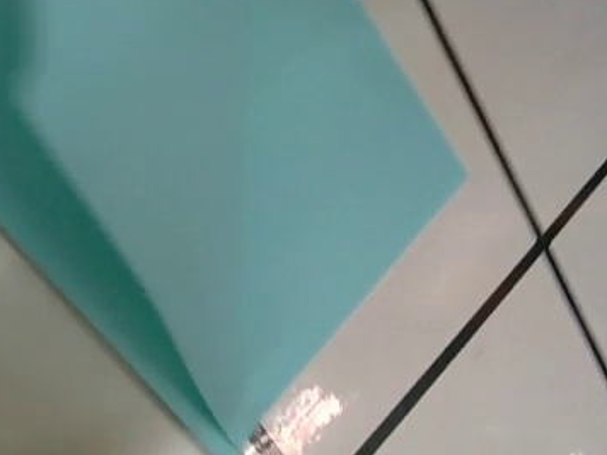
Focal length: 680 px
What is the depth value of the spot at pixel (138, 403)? Roughly 120 mm
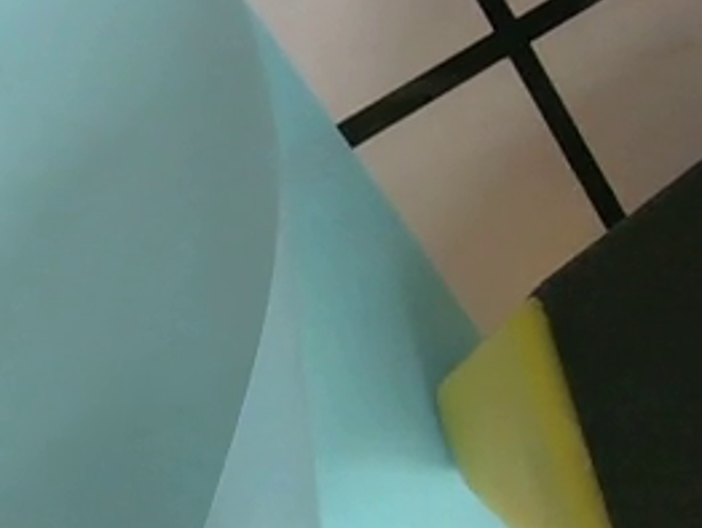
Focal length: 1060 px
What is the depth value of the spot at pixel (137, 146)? Roughly 140 mm
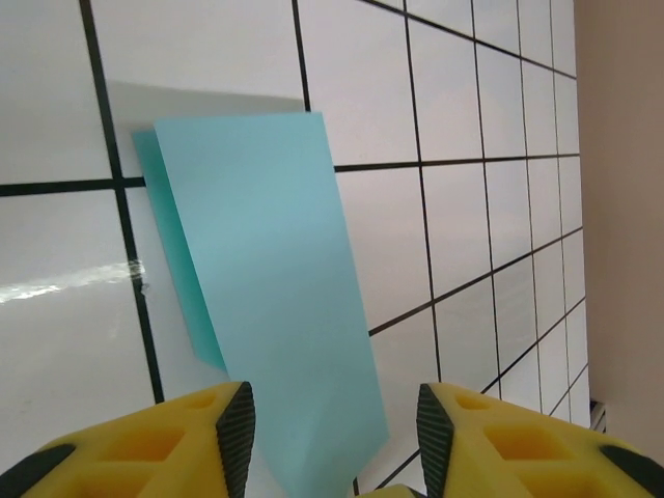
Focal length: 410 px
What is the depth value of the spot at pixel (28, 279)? Roughly 132 mm
